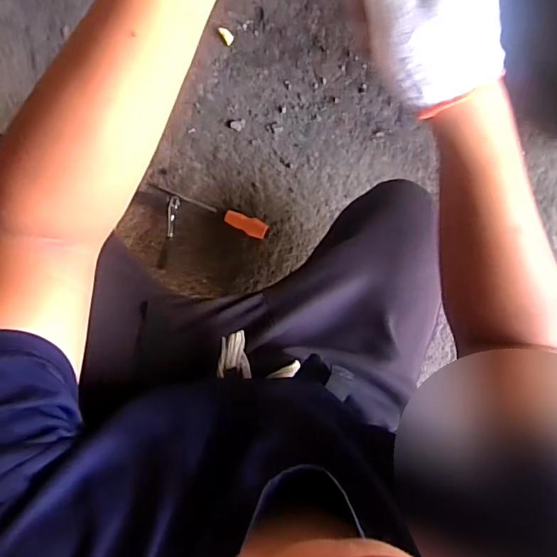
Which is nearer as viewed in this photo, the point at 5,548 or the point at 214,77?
the point at 5,548

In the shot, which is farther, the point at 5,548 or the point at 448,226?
the point at 448,226

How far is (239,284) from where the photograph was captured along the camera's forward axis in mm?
970

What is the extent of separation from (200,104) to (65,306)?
720mm

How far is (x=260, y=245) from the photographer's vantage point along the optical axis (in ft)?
3.15

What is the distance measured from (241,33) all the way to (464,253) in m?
0.78

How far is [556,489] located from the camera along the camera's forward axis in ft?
1.10

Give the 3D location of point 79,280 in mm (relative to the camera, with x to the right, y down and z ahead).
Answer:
(-146, 1, 361)

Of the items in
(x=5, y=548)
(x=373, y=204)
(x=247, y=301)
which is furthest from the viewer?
(x=373, y=204)

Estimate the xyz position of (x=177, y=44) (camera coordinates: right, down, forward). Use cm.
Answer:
(-6.1, -14.2, 29.9)

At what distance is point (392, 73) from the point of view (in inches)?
11.79

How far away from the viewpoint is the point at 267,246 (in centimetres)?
96.4

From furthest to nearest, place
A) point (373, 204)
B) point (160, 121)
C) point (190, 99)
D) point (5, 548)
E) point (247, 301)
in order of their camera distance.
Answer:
point (190, 99)
point (373, 204)
point (247, 301)
point (160, 121)
point (5, 548)

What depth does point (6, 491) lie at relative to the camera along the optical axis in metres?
0.23

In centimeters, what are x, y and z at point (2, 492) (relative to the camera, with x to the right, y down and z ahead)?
(-12.6, 9.8, 22.5)

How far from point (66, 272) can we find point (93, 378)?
0.17 m

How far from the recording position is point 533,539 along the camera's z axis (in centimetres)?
33.0

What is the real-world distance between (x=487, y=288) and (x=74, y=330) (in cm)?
31.4

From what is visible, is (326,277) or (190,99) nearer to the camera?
(326,277)

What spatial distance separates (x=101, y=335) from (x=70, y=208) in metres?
0.19

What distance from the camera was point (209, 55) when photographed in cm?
96.3

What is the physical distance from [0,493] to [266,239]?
0.76 metres

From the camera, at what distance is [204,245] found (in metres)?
0.95
